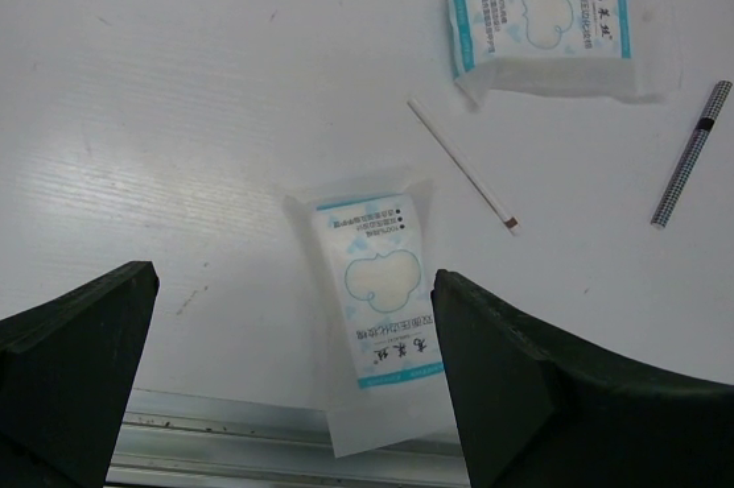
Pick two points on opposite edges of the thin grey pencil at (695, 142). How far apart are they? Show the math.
Actual span ≈ 13.0 cm
Edge pixels: (657, 226), (725, 80)
Apparent span = √((725 − 657)² + (226 − 80)²) = 161 px
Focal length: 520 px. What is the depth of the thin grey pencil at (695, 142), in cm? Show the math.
Distance from the camera = focal length × actual span / apparent span = 520 × 13.0 / 161 = 42.0 cm
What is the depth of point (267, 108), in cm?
36.3
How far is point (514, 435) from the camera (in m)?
0.092
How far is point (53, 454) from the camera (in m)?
0.092
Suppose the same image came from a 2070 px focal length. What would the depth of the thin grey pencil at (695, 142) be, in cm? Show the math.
Distance from the camera = focal length × actual span / apparent span = 2070 × 13.0 / 161 = 167.1 cm
